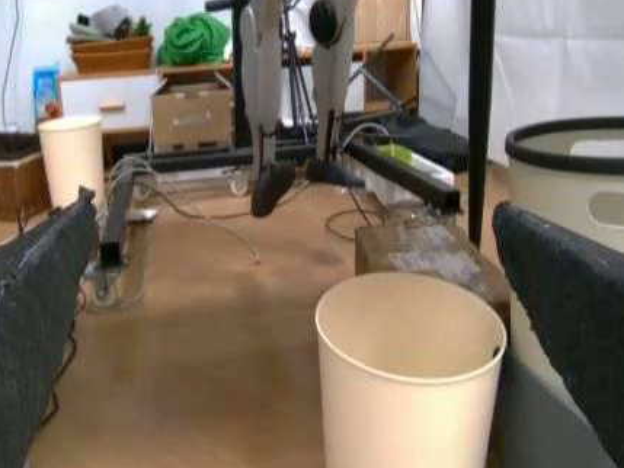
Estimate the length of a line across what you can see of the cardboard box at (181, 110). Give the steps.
Real size ≈ 35.3 cm
Edge pixels: (152, 112), (231, 109)
Size in pixels = sqrt((231 - 152)^2 + (112 - 109)^2) = 79 px
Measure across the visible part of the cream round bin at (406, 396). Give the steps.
Real size ≈ 19.2 cm
Edge pixels: (322, 396), (495, 396)
Size in pixels = 495 - 322 = 173 px
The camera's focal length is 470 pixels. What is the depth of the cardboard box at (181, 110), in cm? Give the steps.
Depth = focal length * real size / size in pixels = 470 * 35.3 / 79 = 210.0 cm
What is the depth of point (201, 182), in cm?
197.9
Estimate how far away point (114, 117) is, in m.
2.219
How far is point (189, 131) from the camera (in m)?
2.118
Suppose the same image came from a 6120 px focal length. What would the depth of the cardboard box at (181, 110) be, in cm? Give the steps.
Depth = focal length * real size / size in pixels = 6120 * 35.3 / 79 = 2734.6 cm
